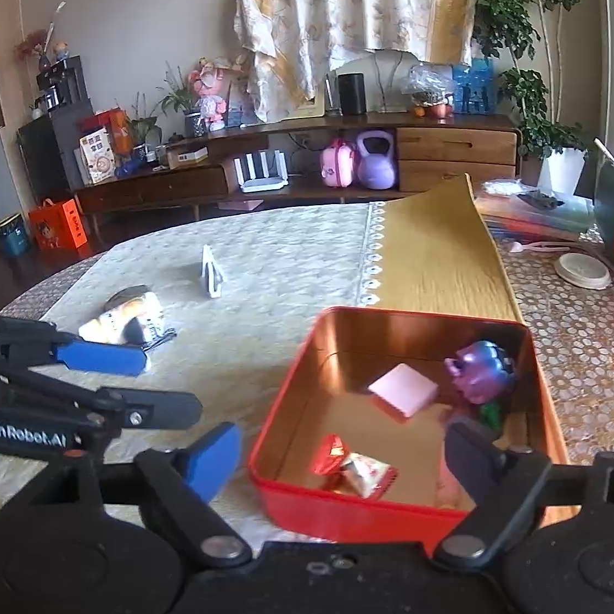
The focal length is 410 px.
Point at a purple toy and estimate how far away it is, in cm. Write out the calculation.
Position in the image: (482, 369)
Edge pixels: (469, 345), (496, 398)
Apparent size = √((496 - 469)² + (398 - 345)²) = 59 px
True size ≈ 4.6 cm
Distance from the camera = focal length · true size / apparent size = 410 · 4.6 / 59 = 32.0 cm
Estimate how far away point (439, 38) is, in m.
1.401
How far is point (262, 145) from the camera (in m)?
1.842
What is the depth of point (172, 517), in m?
0.061
